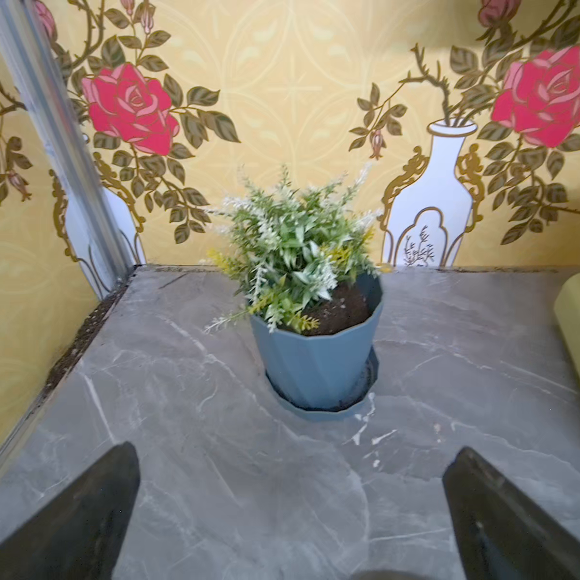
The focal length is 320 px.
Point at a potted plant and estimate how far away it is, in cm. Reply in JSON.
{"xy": [297, 262], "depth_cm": 26.1}
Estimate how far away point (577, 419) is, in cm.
32.9
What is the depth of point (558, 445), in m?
0.310
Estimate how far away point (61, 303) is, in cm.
46.7
